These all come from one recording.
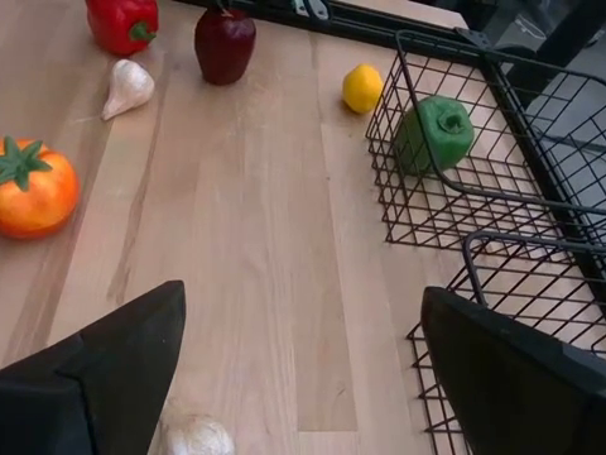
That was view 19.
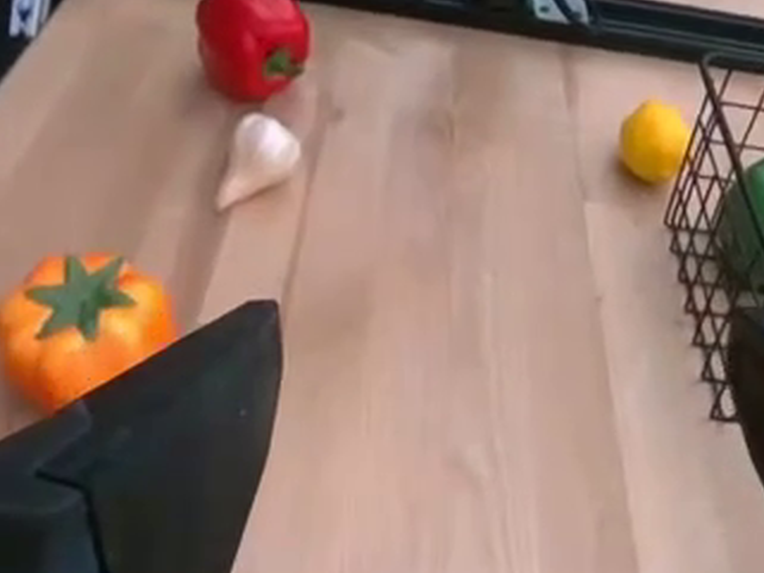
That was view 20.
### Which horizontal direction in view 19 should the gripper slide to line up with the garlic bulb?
left

